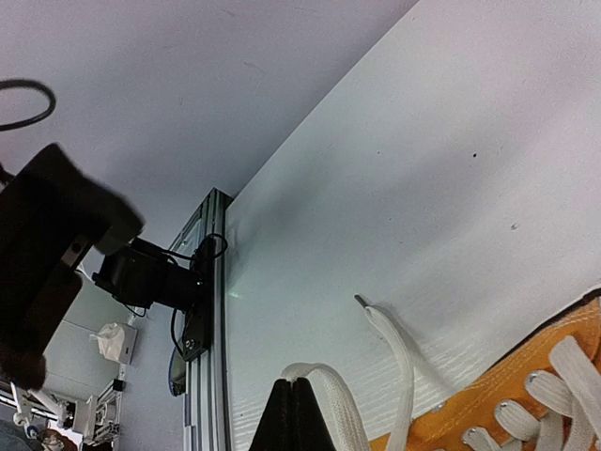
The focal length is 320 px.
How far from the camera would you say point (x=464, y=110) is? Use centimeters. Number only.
23.3
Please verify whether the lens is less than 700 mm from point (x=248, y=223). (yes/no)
Yes
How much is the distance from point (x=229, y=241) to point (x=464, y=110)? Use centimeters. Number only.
38.1
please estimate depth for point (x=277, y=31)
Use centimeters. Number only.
38.9
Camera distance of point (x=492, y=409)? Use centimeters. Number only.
10.2
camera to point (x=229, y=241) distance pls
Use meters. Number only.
0.500
